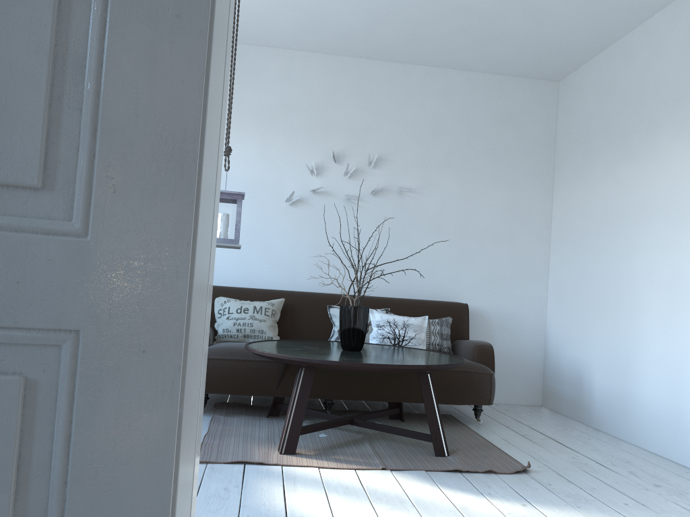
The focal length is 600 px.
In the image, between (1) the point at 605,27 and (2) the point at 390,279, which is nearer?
(1) the point at 605,27

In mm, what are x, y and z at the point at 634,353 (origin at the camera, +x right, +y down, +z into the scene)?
(1882, 544, 3886)

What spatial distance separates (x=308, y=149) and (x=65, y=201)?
14.0 ft

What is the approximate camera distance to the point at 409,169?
197 inches

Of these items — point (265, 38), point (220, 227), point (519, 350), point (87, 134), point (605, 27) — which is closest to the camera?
point (87, 134)

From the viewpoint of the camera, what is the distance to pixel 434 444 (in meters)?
3.20

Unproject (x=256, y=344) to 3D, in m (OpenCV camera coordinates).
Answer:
(-0.53, 0.45, 3.60)

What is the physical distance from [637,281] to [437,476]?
2034mm

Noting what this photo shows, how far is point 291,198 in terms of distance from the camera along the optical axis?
4.85 metres

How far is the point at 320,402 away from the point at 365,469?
1689 millimetres

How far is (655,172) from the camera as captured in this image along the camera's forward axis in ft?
12.5

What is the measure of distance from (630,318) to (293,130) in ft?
9.47

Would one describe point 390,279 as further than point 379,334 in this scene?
Yes

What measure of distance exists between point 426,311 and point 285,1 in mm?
2493

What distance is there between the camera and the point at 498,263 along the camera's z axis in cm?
508

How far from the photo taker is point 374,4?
4.05 meters

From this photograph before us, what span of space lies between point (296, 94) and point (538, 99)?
82.4 inches

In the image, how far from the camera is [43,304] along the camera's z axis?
718 millimetres

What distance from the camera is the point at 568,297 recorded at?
4781mm

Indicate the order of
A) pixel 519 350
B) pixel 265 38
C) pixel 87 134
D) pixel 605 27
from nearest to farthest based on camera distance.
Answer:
1. pixel 87 134
2. pixel 605 27
3. pixel 265 38
4. pixel 519 350

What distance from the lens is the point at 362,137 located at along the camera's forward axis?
4.96 meters

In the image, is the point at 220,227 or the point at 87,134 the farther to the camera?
the point at 220,227

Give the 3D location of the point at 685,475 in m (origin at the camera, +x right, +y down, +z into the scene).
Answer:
(1.80, 1.09, 3.16)
